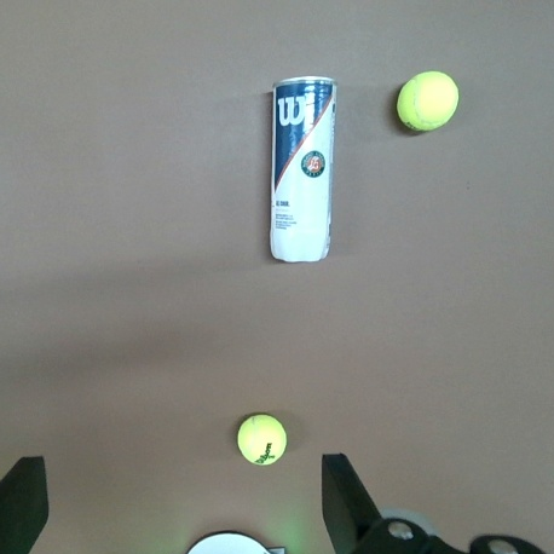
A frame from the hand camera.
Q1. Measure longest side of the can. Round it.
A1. Around 21 cm long.

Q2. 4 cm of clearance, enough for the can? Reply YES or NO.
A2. NO.

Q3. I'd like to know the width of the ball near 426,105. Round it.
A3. It measures about 7 cm.

